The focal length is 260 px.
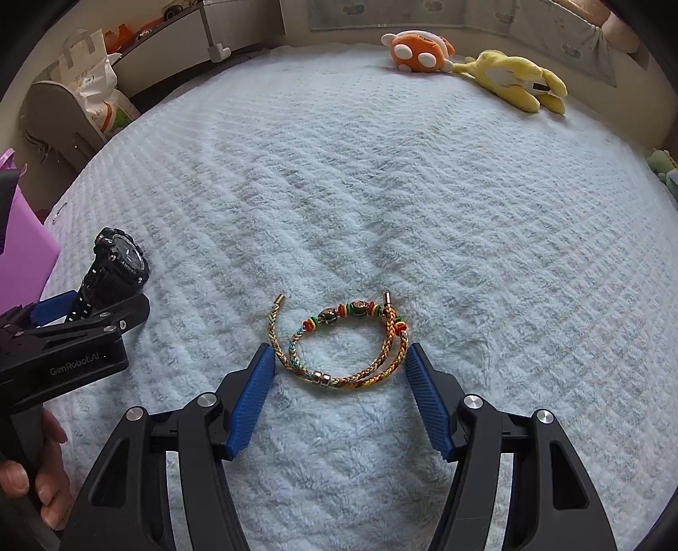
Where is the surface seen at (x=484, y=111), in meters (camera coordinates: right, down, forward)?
(0.202, -0.249, 0.261)

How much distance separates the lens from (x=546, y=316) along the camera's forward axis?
0.119 metres

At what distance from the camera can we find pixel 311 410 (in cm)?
10.4

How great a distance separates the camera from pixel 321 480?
0.288 ft

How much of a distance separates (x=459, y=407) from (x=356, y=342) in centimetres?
6.0

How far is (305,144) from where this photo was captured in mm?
214

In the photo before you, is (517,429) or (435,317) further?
(435,317)

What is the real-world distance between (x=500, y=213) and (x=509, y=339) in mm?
97

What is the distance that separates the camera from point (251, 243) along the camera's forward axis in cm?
15.6

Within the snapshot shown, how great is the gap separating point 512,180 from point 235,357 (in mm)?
251

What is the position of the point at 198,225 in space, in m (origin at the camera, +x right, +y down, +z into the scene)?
(-0.107, -0.047, 0.171)

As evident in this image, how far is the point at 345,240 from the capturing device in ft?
0.506

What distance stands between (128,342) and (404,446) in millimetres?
177

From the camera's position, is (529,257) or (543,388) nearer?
(543,388)

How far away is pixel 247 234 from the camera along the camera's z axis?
0.525 ft

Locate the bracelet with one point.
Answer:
[343, 339]

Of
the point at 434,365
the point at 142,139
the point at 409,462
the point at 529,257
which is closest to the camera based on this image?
the point at 409,462

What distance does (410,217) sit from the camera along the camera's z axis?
0.517 ft
